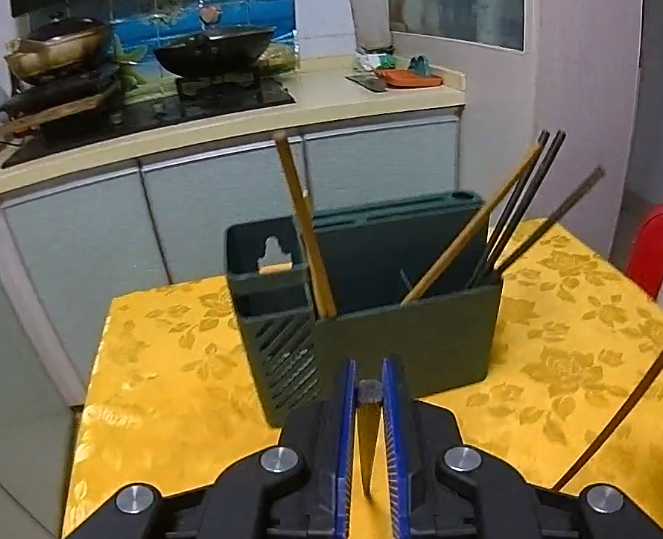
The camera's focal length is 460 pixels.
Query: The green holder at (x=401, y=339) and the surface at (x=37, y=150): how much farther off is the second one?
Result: 22.5 in
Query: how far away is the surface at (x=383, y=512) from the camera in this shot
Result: 12.1 in
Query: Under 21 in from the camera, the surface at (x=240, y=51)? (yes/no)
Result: no
